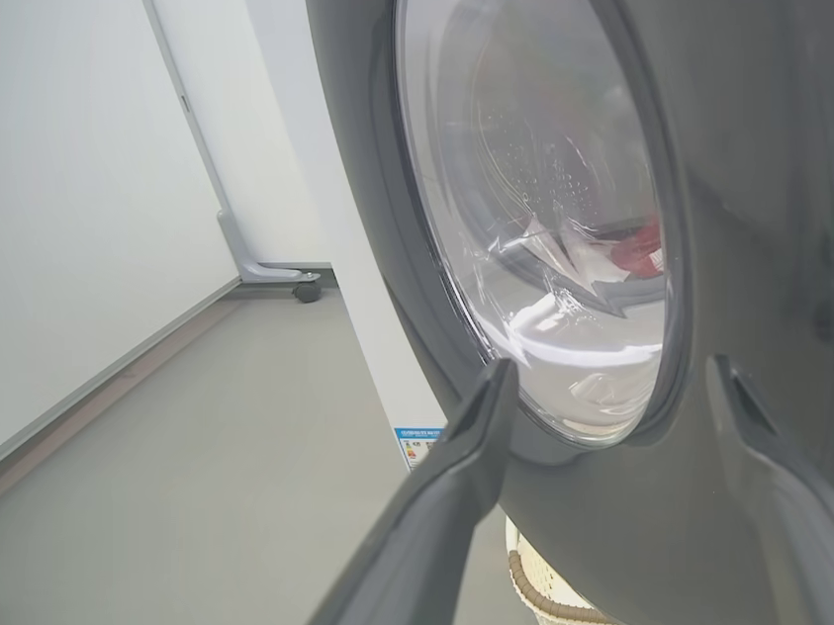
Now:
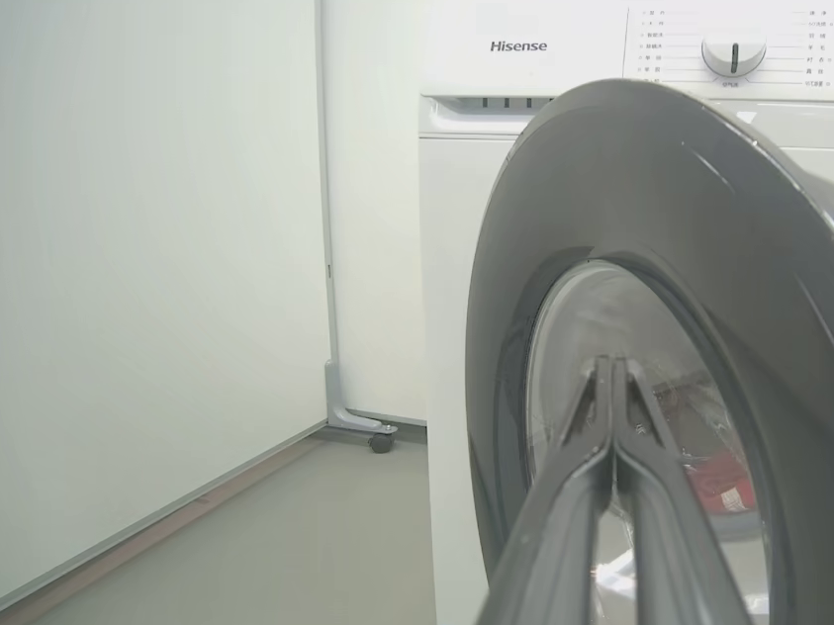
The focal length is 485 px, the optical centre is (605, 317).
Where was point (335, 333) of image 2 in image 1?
[219, 181]
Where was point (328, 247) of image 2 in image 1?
[175, 75]
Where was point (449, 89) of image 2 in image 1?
out of view
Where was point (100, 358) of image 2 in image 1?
out of view
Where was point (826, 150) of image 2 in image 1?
out of view
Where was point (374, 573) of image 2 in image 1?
[325, 407]
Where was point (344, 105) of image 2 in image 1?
out of view
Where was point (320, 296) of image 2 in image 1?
[184, 137]
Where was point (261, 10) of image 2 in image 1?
out of view
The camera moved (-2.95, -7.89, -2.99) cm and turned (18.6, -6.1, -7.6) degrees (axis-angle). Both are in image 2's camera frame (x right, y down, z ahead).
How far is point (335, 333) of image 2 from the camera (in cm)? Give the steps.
Same point in image 1: (219, 181)
Lens distortion: too large to triangulate
Depth ~ 112.7 cm
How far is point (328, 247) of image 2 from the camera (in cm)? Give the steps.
Same point in image 1: (175, 75)
Lens distortion: too large to triangulate
Depth ~ 108.2 cm
